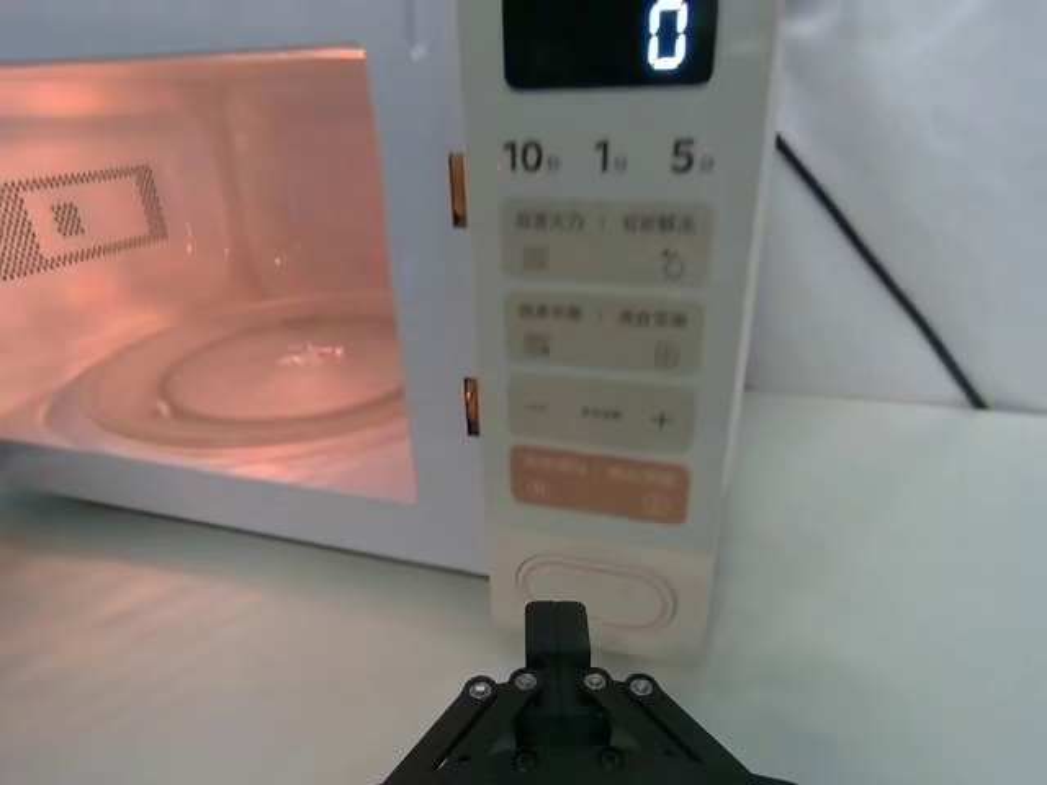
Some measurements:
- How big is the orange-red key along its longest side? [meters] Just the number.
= 0.059
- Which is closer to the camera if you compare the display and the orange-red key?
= display
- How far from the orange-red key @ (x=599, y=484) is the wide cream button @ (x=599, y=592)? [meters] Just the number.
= 0.047
